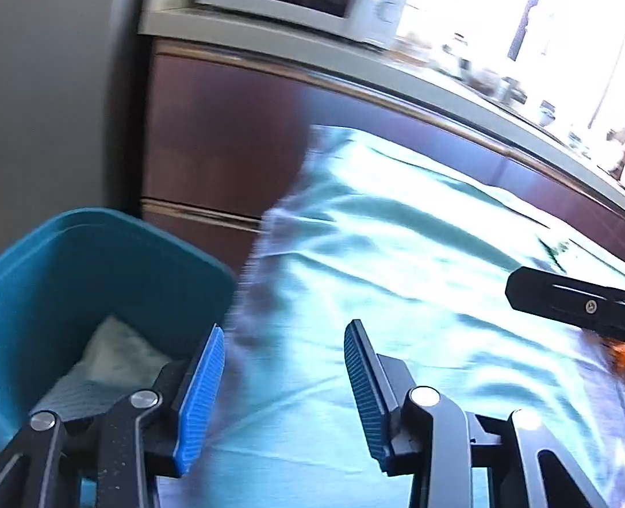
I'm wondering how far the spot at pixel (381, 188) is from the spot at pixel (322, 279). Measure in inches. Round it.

Roughly 6 inches

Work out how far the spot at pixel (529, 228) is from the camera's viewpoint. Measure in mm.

Roughly 396 millimetres

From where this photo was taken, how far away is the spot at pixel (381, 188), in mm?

Roughly 314 millimetres

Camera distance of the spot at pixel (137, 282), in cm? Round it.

Roughly 28 centimetres

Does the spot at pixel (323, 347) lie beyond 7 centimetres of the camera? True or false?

True

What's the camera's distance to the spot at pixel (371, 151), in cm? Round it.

Roughly 39 centimetres

